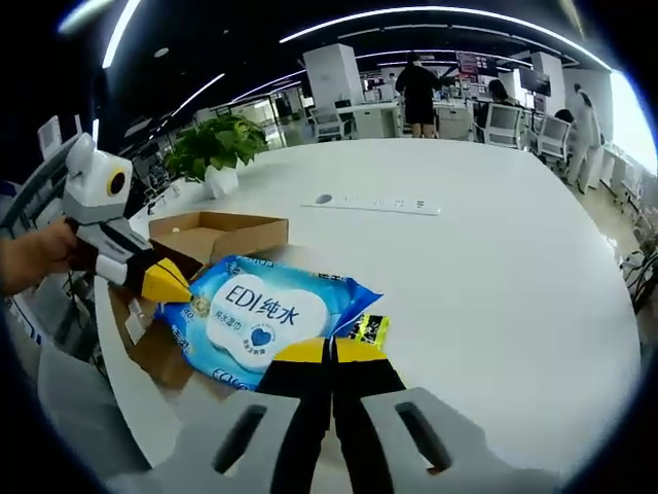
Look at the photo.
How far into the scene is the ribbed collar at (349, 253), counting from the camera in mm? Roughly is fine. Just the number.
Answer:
No ribbed collar in this image.
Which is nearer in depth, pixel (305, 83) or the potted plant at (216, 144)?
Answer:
potted plant at (216, 144)
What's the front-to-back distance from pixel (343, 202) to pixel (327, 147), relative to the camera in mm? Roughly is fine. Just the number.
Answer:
445
